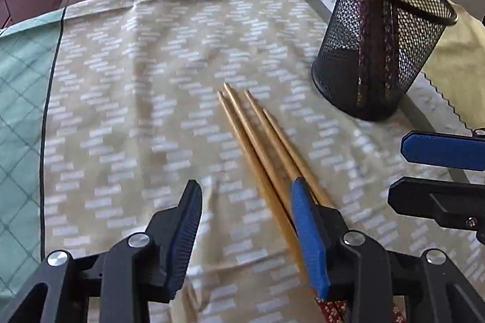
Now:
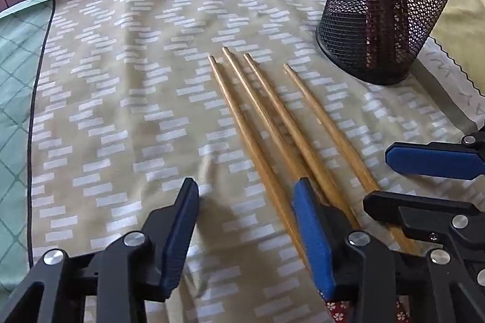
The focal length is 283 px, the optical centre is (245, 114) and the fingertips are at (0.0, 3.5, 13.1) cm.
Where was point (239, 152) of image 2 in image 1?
[238, 183]
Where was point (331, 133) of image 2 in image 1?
[321, 167]
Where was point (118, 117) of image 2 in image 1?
[127, 146]
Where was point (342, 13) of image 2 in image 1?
[337, 50]
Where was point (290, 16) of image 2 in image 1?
[287, 53]
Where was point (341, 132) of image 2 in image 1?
[331, 166]
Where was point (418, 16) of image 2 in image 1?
[408, 58]
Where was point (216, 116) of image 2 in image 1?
[218, 149]
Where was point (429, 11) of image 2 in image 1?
[420, 52]
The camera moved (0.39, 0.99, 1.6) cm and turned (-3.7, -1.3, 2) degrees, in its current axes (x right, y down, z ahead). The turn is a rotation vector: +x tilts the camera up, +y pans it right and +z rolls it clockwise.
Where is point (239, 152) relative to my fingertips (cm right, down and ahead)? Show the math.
Same point in image 1: (238, 183)
Lens distortion: too large to triangulate
Depth ≈ 14.3 cm
Right of the camera = (x - centre x) * depth / focal length = (239 - 245) * 14.3 / 283 = -0.3 cm
Down from the camera = (y - centre y) * depth / focal length = (152 - 114) * 14.3 / 283 = 1.9 cm
From the fingertips = (right, down, depth) - fingertips = (-0.3, 1.9, 14.3) - (0.0, 3.5, 13.1) = (-0.3, -1.6, 1.2) cm
Would the fingertips close on that exact spot? no
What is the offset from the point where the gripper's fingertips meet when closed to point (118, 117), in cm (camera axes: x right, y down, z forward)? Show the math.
Same point in image 1: (127, 146)
Lens distortion: small
Corrected for the turn = (127, 146) rotated by (3.7, 1.3, -2) degrees = (136, 131)
Shift in x = 136 - 118 = 18 px
Pixels from centre = 136 - 245 = -109 px
Depth = (focal length * move right - pixels from centre * move ahead) / shift = (283 * 0.39 - (-109) * 1.6) / 18 = (110.37 - (-174.4)) / 18 = 284.77 / 18 = 15.8 cm
Right of the camera ≈ -7.6 cm
Down from the camera ≈ 0.2 cm
From the fingertips = (right, down, depth) - fingertips = (-7.6, 0.2, 15.8) - (0.0, 3.5, 13.1) = (-7.6, -3.3, 2.7) cm
Would the fingertips close on that exact spot? no
